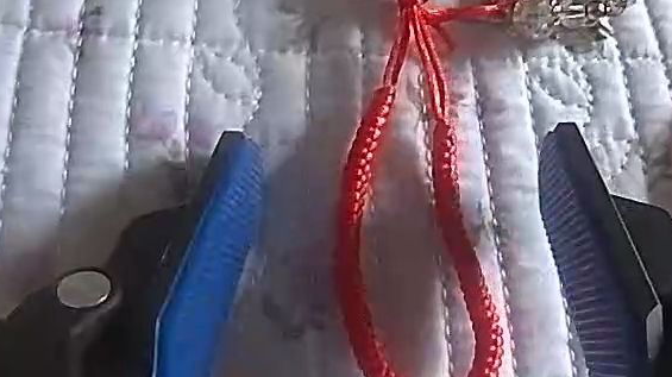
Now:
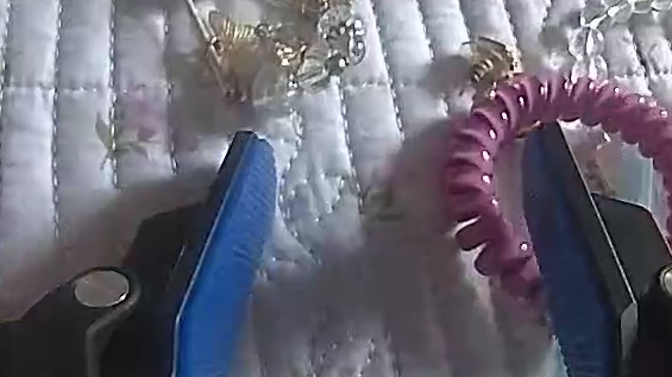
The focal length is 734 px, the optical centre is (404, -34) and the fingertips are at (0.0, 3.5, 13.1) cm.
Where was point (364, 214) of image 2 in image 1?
[648, 174]
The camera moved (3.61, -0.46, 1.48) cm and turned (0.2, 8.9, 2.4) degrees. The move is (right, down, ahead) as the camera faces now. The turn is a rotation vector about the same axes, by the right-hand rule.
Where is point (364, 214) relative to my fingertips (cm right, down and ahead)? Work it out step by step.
Match in image 1: (648, 174)
Lens distortion: too large to triangulate
Estimated depth ≈ 12.9 cm
Right of the camera ≈ -0.7 cm
Down from the camera ≈ 4.6 cm
Offset = (right, down, depth) − fingertips = (-0.7, 4.6, 12.9) − (0.0, 3.5, 13.1) = (-0.7, 1.1, -0.2) cm
Between the fingers? maybe
